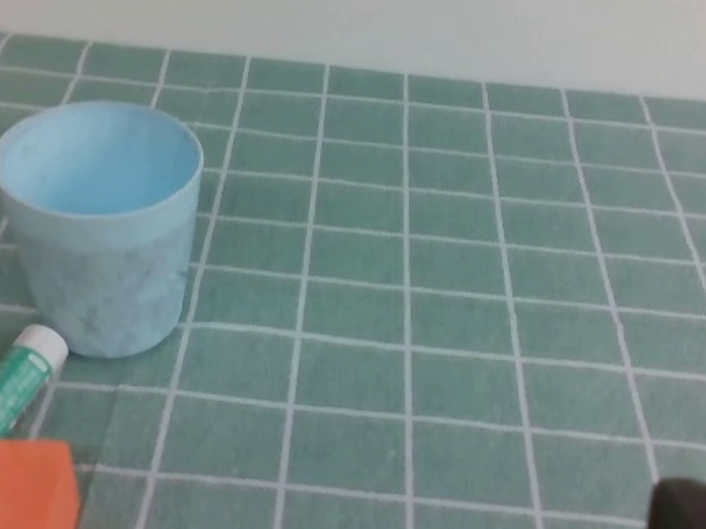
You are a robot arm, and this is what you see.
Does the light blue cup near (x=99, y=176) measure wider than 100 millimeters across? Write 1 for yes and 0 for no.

0

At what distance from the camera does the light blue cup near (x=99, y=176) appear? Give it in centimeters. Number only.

42.5

